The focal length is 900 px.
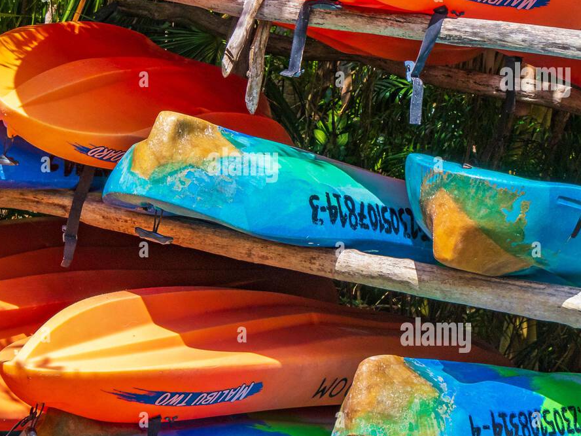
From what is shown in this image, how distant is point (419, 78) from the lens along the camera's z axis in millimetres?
3095

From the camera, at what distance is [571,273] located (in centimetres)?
306

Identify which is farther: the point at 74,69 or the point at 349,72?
the point at 349,72

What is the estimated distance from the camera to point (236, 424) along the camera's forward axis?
11.1ft

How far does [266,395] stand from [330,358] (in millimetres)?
280

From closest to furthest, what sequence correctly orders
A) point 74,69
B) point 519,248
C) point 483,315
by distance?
1. point 519,248
2. point 74,69
3. point 483,315

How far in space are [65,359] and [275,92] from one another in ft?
8.05

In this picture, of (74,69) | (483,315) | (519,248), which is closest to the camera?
(519,248)

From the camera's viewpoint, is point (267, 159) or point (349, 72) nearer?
point (267, 159)

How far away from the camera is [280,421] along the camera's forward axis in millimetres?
3466

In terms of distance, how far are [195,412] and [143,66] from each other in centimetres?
148

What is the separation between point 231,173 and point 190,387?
0.76 metres

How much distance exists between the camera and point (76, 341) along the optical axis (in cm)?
311

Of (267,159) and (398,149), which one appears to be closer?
(267,159)

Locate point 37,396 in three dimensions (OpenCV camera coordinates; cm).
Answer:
(-86, 61, 304)

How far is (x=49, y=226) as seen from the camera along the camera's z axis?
4209 mm

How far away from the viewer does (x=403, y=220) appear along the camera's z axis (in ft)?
11.0

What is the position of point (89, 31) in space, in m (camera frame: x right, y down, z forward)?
(-0.91, -0.85, 4.04)

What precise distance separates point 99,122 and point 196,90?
0.53 m

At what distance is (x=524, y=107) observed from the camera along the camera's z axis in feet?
13.9

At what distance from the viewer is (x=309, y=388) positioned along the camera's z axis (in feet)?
11.1

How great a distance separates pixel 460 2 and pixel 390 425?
1494 millimetres

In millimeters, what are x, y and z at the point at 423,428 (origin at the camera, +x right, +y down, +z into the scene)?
(421, 667, 2897)
